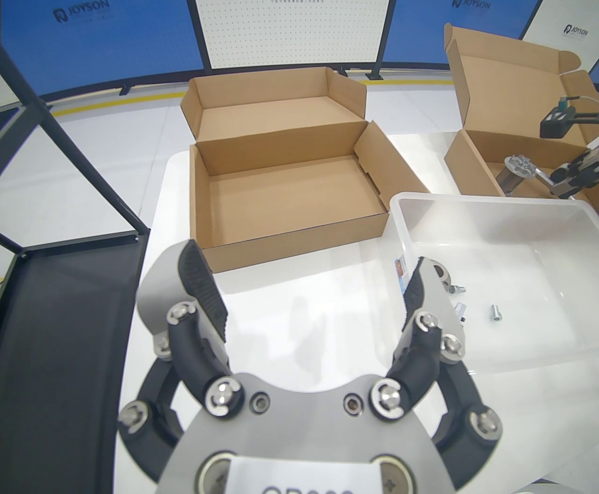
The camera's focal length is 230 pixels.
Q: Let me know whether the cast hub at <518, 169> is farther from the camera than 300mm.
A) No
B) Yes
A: B
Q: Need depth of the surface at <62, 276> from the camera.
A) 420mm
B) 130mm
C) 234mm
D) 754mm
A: A
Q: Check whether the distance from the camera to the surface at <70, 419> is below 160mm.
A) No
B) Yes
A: A
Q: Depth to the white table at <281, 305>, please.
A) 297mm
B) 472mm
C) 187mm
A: A
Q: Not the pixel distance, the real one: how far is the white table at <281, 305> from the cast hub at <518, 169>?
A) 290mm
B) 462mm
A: B
